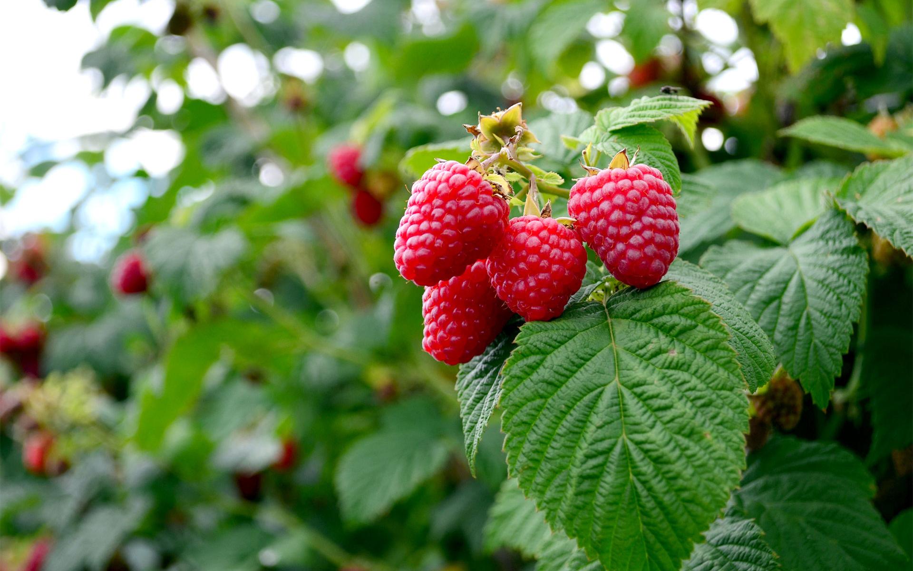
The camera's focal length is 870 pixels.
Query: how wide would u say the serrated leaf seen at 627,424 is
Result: 4.6 cm
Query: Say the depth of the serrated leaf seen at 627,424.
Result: 14.7 cm
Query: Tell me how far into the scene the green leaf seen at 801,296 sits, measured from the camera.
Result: 18.3 cm
